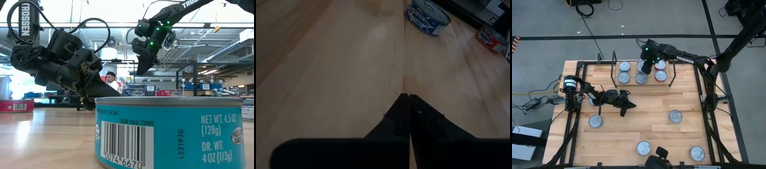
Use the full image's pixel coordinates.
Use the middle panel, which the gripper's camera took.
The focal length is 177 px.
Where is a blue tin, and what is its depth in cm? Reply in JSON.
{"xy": [428, 15], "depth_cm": 30.1}
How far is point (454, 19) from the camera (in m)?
0.50
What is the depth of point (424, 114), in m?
0.08
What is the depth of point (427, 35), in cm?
32.0
